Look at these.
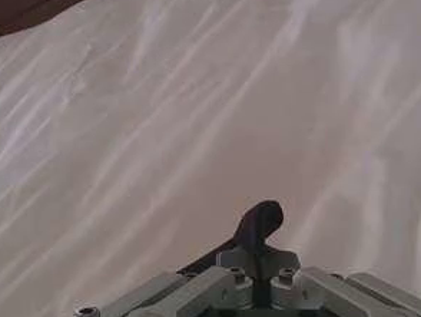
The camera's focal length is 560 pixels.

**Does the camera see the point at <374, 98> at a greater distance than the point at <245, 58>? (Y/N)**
N

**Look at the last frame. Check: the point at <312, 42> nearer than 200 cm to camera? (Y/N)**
Y

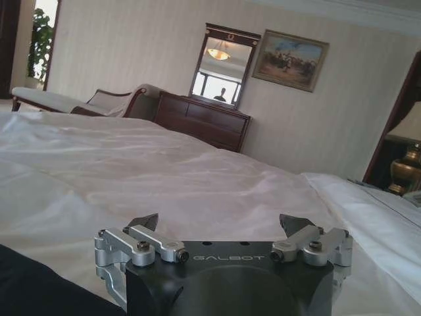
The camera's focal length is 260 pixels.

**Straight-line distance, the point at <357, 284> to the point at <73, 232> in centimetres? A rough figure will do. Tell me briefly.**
Roughly 46 cm.

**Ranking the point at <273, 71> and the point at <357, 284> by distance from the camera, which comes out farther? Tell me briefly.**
The point at <273, 71> lies farther out.

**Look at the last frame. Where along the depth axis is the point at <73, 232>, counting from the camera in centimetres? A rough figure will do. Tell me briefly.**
Looks like 36 cm.

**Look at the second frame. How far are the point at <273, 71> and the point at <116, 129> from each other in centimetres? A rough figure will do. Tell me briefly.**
I get 270 cm.

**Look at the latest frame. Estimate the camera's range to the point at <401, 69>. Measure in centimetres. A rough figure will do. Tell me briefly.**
301 cm, roughly.

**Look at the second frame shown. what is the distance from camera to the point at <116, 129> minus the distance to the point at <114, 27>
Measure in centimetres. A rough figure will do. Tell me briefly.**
-255 cm.

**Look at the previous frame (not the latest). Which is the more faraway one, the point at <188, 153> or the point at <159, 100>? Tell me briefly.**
That's the point at <159, 100>.

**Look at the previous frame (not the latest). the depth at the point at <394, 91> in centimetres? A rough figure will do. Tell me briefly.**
Depth: 48 cm.

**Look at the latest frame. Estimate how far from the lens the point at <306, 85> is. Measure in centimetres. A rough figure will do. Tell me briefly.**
The camera is 326 cm from the point at <306, 85>.

